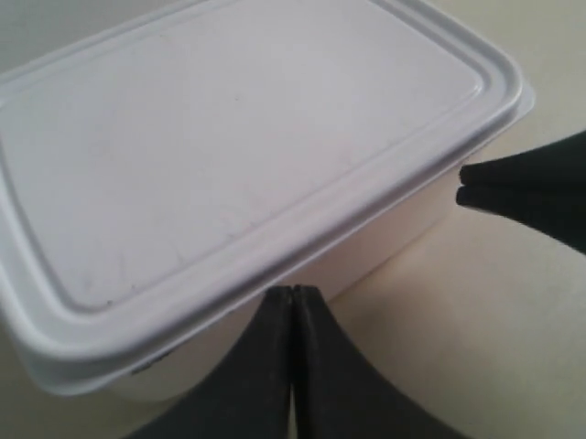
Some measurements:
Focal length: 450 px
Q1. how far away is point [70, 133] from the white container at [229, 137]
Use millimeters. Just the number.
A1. 53

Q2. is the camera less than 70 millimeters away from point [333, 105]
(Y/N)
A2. N.

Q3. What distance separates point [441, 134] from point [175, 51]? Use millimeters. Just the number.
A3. 105

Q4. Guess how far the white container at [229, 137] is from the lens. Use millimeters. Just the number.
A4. 145

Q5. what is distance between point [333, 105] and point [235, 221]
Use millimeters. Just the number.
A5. 55

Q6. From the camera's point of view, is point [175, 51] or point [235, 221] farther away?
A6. point [175, 51]

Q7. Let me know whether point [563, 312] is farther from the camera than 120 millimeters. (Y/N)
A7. Y.

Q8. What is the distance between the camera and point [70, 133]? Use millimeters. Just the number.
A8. 150

